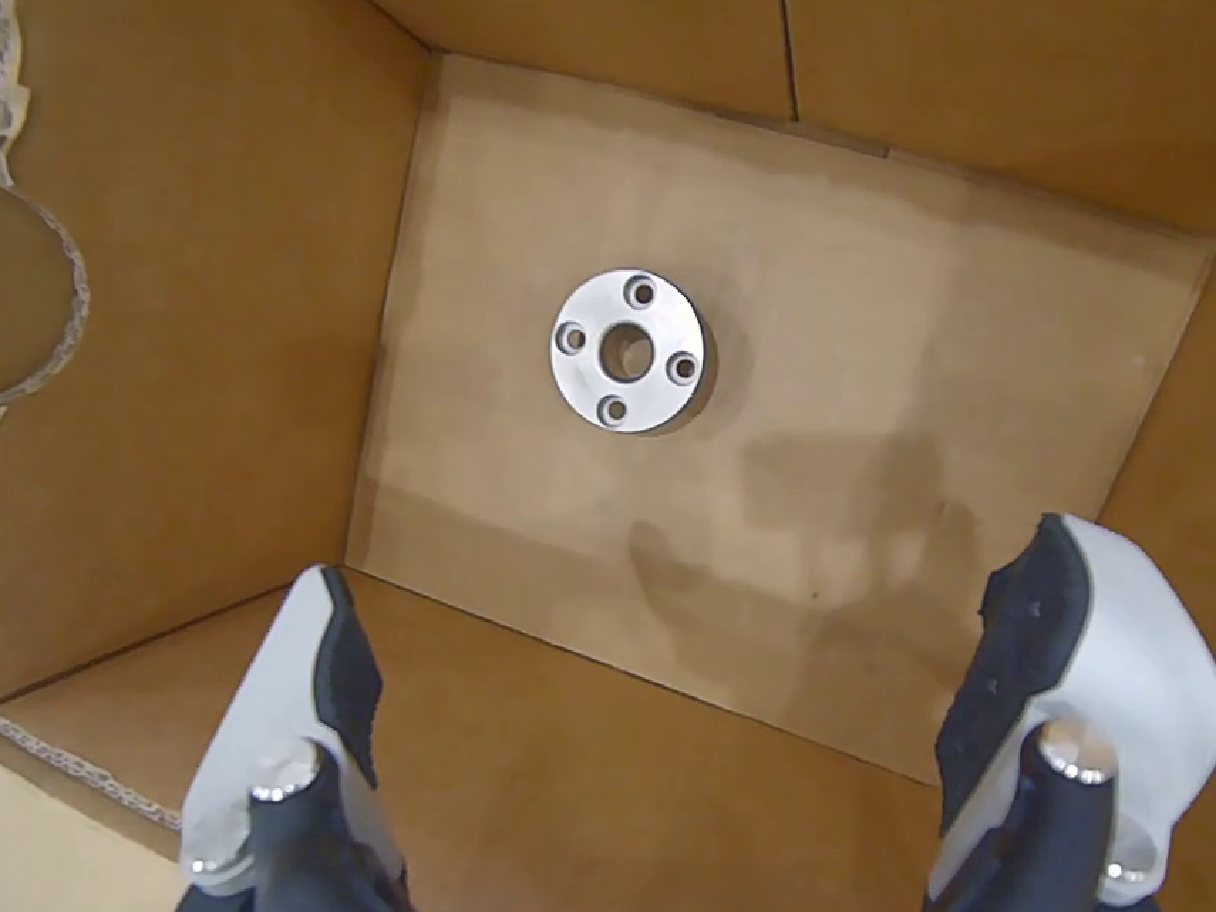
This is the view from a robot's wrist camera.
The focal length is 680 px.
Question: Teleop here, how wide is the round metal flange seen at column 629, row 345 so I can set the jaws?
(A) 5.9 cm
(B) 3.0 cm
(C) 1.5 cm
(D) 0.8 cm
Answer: (A) 5.9 cm

